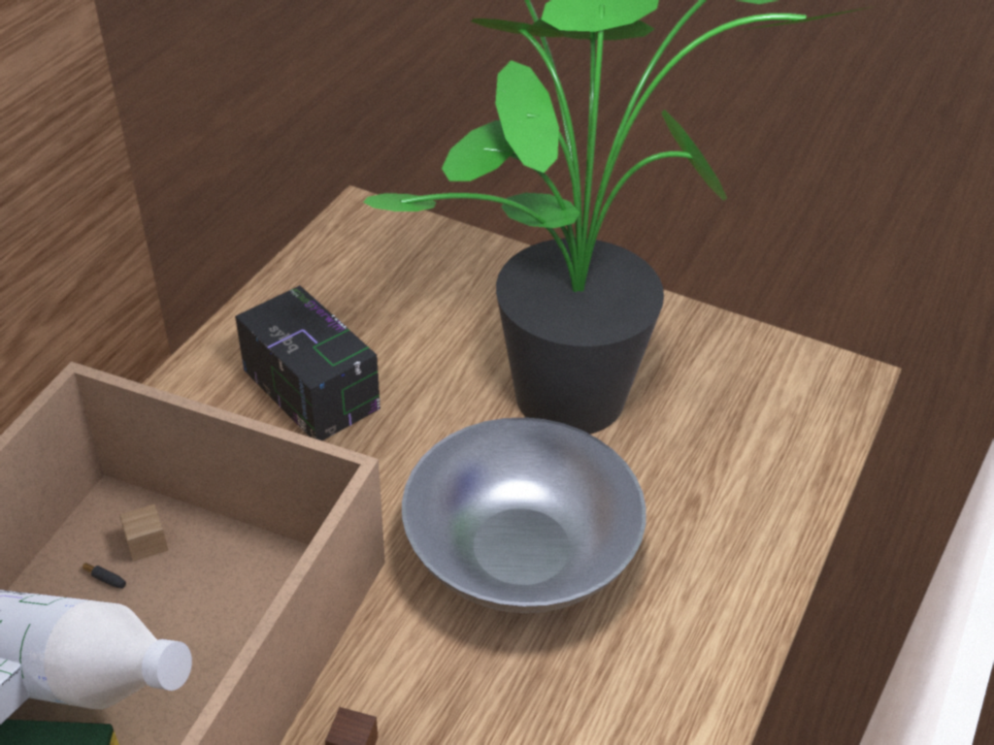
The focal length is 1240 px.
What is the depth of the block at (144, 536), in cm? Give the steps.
Real size ~ 3.7 cm
Edges: (136, 509), (151, 555)
Apparent size = sqrt((151 - 136)**2 + (555 - 509)**2) = 48 px
Distance from the camera = focal length * real size / apparent size = 1240 * 3.7 / 48 = 95.6 cm
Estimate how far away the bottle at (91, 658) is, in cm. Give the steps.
Real size ~ 6.6 cm
Edges: (85, 707), (99, 602)
Apparent size = sqrt((99 - 85)**2 + (707 - 602)**2) = 106 px
Distance from the camera = focal length * real size / apparent size = 1240 * 6.6 / 106 = 77.2 cm
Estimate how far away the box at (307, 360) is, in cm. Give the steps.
Real size ~ 13.5 cm
Edges: (254, 307), (364, 416)
Apparent size = sqrt((364 - 254)**2 + (416 - 307)**2) = 155 px
Distance from the camera = focal length * real size / apparent size = 1240 * 13.5 / 155 = 108.0 cm
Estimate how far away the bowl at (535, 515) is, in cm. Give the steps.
Real size ~ 18.5 cm
Edges: (402, 515), (646, 515)
Apparent size = 646 - 402 = 244 px
Distance from the camera = focal length * real size / apparent size = 1240 * 18.5 / 244 = 94.0 cm
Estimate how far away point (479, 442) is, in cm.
101.0
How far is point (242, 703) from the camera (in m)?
0.769
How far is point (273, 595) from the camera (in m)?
0.941
